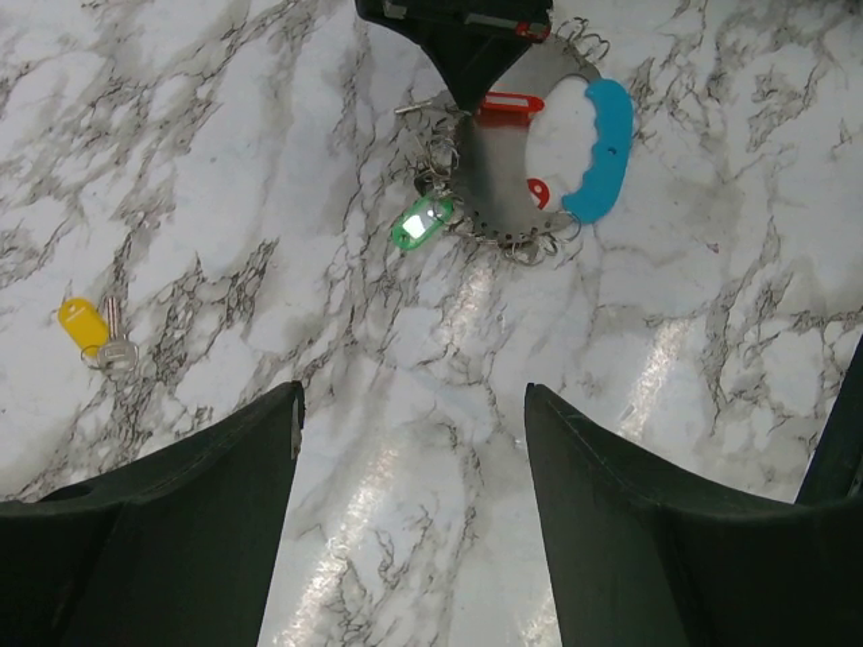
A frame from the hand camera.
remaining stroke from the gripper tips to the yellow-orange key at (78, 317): 15.7 cm
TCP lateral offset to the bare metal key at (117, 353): Left by 20.7 cm
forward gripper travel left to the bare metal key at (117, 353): 13.2 cm
